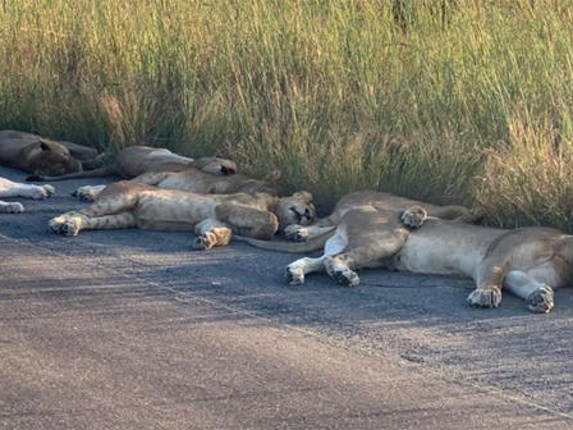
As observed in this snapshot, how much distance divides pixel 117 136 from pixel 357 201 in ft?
19.8

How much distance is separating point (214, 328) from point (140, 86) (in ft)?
38.0

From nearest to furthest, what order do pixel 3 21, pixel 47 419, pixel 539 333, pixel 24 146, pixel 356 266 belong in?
1. pixel 47 419
2. pixel 539 333
3. pixel 356 266
4. pixel 24 146
5. pixel 3 21

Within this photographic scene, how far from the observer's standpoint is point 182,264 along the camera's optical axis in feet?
53.5

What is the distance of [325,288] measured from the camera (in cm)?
1524

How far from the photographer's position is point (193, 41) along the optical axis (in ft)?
84.2

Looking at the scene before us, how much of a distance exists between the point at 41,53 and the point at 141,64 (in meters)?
2.12

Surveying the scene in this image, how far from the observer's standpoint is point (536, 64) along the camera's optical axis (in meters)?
20.7

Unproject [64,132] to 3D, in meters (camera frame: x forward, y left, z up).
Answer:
(24.81, 2.00, 0.74)

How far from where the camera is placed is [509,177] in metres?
17.0

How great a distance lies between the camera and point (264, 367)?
1198cm

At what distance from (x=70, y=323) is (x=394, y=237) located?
3.18 metres

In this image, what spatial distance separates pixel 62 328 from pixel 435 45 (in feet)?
33.7

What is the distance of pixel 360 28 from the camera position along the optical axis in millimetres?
24471

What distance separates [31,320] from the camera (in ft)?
44.6

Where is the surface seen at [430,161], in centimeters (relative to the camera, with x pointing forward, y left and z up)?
(1899, -99, 37)

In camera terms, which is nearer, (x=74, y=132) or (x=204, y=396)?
(x=204, y=396)

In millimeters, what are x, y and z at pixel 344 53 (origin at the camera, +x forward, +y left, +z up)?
(23658, -500, 1390)

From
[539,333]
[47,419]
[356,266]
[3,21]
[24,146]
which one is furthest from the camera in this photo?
[3,21]

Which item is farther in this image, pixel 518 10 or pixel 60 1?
pixel 60 1

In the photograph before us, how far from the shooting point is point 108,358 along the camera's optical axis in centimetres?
1222

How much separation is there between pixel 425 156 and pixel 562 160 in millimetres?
2594

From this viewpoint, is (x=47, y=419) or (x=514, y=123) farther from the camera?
(x=514, y=123)
